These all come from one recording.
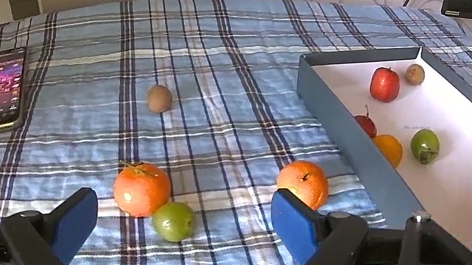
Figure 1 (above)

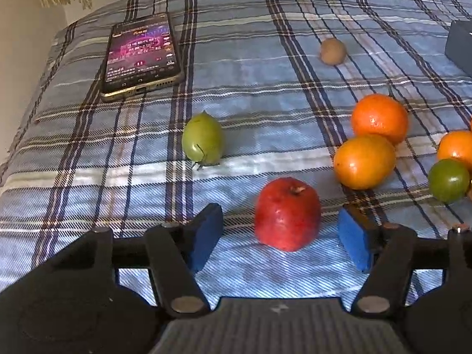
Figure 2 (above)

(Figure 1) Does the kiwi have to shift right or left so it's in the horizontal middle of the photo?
right
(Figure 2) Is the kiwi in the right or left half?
right
